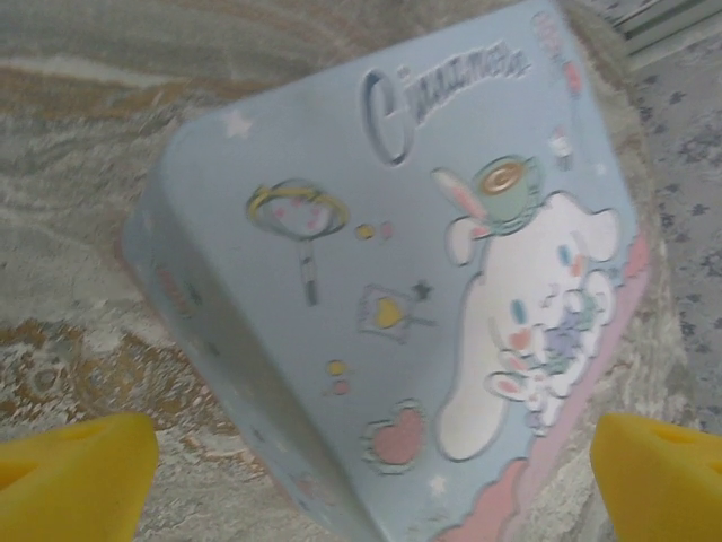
### What's the distance from my viewpoint to the spot at pixel column 24, row 178? Roughly is fine.
0.13 m

### Which of the two, the spot at pixel column 210, row 361 or the spot at pixel column 102, row 526, is further from the camera?
The spot at pixel column 210, row 361

### What distance separates the spot at pixel column 459, row 31 from the camera? Roughly is fine.
0.13 m

### Compute the depth of the spot at pixel column 373, row 244 in camera coordinates. Roughly is fine.
0.10 m

### If I'm looking through this camera, how far away is the spot at pixel column 424, row 403? Roughly is fine.
0.11 m

